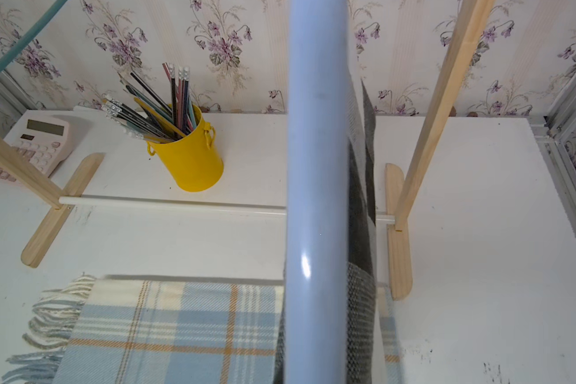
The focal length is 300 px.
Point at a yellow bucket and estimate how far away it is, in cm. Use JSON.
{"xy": [190, 156], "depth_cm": 48.0}
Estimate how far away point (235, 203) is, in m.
0.52
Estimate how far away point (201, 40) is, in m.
0.57
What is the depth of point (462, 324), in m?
0.40
